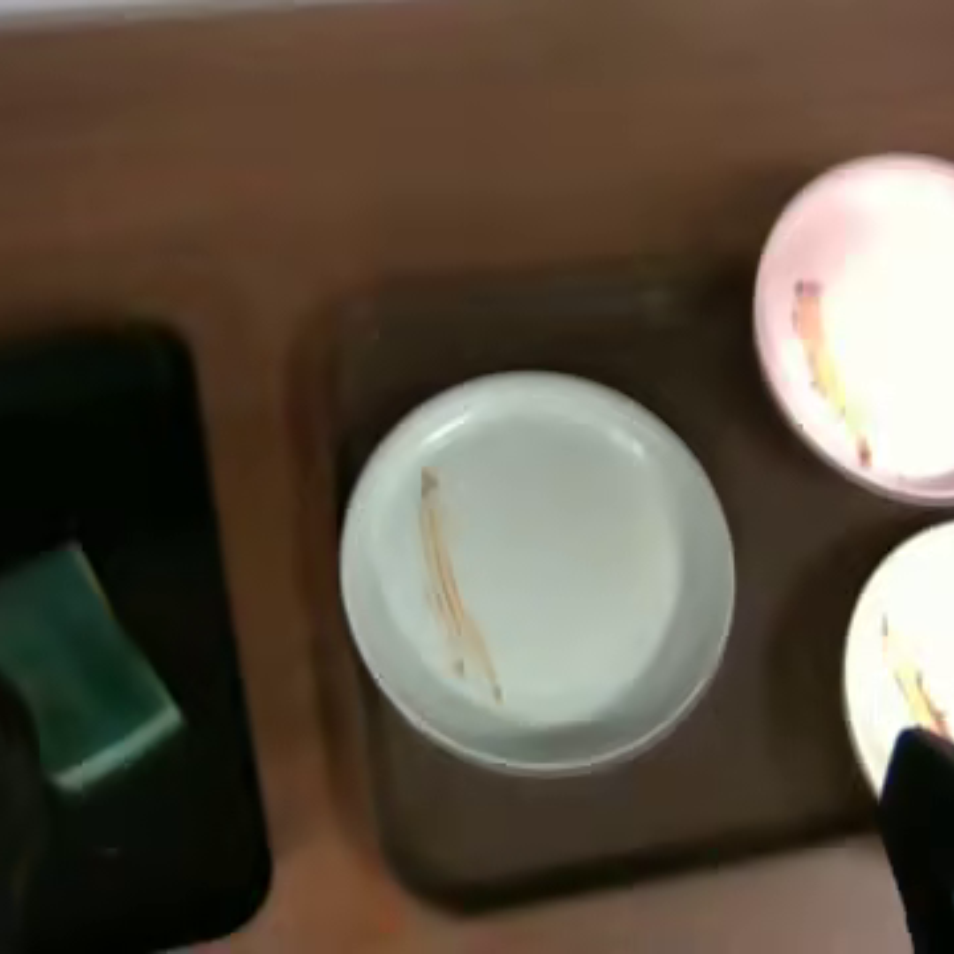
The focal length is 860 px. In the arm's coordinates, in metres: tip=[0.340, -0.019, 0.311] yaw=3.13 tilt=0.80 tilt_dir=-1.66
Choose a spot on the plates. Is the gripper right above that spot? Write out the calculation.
Plates: at (539, 563)
Going straight down, the gripper lands at: (407, 781)
Error right in the image ≈ 0.062 m
Error up in the image ≈ 0.104 m
Image right, in the arm's axes = (cos(yaw), sin(yaw)) = (cos(3.13), sin(3.13)) = (-1.000, 0.012)
Image up, in the arm's axes = (-sin(yaw), cos(yaw)) = (-0.012, -1.000)
Move = error right · image right + error up · image up = 0.062 · (-1.000, 0.012) + 0.104 · (-0.012, -1.000) = (-0.063, -0.103) m
New position = tip + move = (0.340, -0.019) + (-0.063, -0.103) = (0.277, -0.122) m
Distance to move = √((-0.063)² + (-0.103)²) = 0.121 m
Lined up (within 0.02 m)? 0.121 ≥ 0.02, so no
